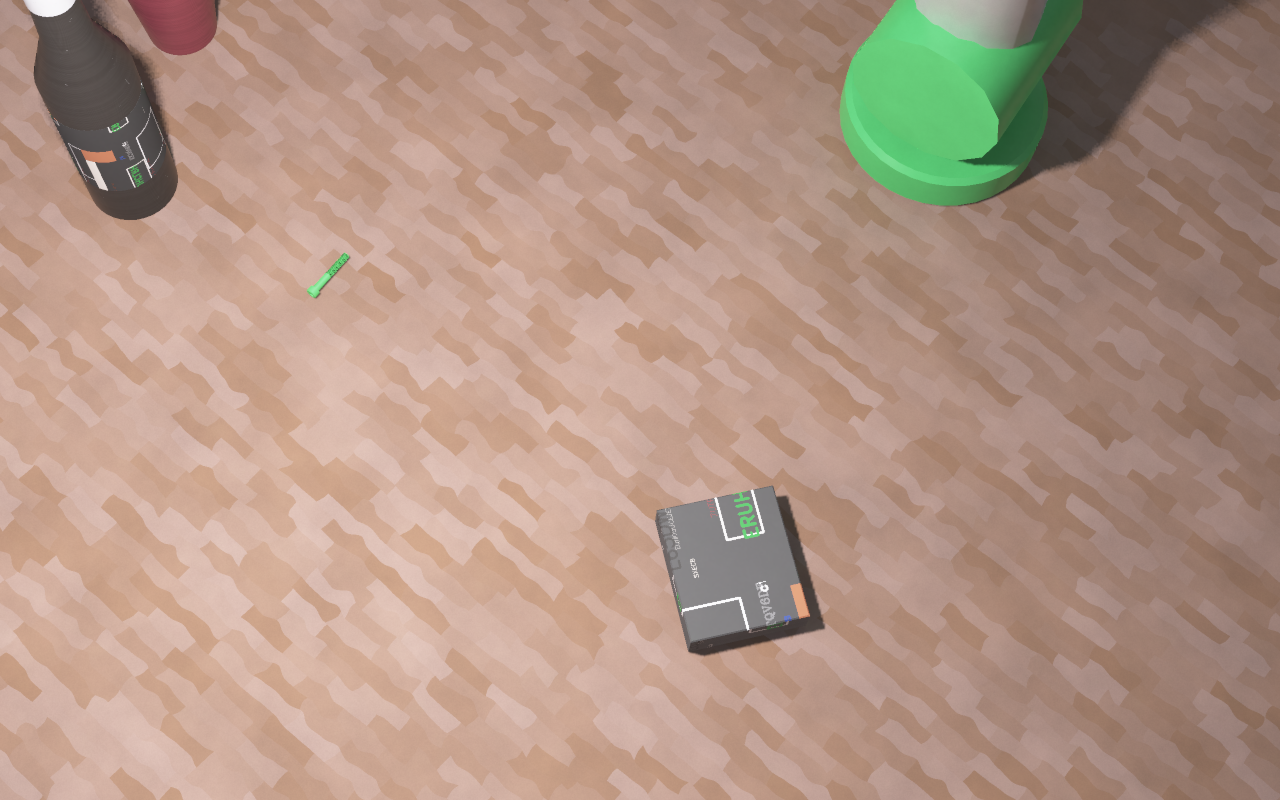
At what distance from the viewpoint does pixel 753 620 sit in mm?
1087

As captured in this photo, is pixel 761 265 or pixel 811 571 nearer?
pixel 811 571

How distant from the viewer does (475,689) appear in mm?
1087

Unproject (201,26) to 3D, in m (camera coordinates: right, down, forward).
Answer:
(-0.305, -0.260, 1.233)

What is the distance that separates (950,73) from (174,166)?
1.715 ft

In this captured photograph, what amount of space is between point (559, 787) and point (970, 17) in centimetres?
52.9

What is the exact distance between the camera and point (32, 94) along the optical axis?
4.060 feet

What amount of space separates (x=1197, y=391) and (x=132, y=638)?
70.8 cm

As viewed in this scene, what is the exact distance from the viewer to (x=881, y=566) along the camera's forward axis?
112.8cm

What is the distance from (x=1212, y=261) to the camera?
1223mm

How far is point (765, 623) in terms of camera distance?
1087 mm

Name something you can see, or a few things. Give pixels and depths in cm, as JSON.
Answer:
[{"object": "bolt", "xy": [327, 276], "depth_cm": 118.5}]

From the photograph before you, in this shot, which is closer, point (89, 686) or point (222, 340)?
point (89, 686)

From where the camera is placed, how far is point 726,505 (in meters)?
1.115

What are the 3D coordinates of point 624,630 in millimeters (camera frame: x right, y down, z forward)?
(-10, 144, 1105)

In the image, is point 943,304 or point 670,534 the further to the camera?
point 943,304

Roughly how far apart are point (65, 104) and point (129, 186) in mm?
99

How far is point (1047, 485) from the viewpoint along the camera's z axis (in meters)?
1.154
